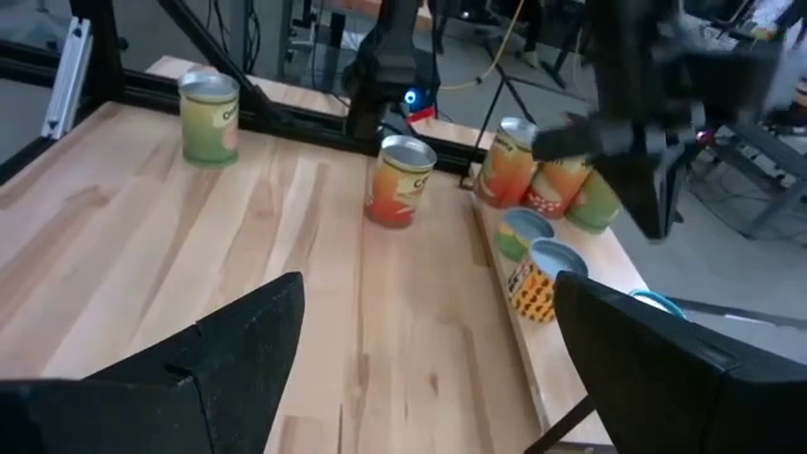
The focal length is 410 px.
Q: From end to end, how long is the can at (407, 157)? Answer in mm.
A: 114 mm.
